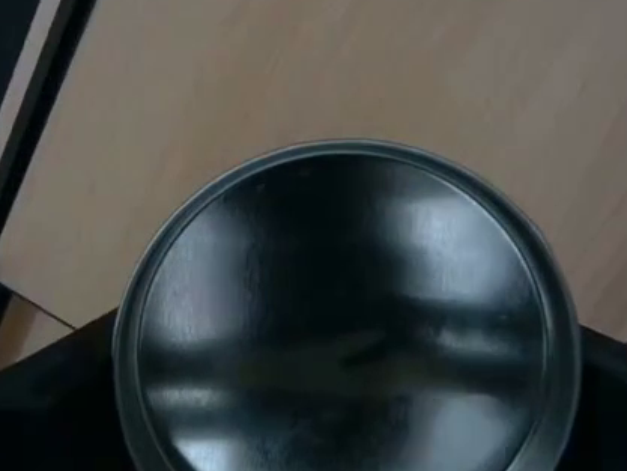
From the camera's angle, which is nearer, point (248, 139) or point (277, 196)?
point (277, 196)

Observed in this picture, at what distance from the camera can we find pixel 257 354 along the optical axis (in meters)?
0.09

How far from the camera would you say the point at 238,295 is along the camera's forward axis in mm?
87

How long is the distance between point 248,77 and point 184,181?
4.4 centimetres

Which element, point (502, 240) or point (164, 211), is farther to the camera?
point (164, 211)

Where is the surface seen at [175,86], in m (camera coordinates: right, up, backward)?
(-0.050, 0.053, -0.171)

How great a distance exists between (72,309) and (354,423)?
0.15 meters

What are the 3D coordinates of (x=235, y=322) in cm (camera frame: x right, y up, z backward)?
(-1.4, -1.5, -8.6)

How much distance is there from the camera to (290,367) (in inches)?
3.38

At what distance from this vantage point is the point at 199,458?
0.270 ft

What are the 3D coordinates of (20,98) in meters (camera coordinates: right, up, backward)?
(-0.125, 0.058, -0.200)

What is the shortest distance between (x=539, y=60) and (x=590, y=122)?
2.7 cm

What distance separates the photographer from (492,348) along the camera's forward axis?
3.31 inches

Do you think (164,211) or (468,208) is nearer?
(468,208)

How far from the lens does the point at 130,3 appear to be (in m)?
0.17

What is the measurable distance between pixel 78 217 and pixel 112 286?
0.03 m

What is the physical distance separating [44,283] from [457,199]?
0.17 meters

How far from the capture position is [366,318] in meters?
0.09

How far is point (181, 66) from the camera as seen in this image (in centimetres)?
16.9

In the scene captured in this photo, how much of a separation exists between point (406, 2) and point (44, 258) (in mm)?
165

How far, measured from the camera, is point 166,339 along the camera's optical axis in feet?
0.28
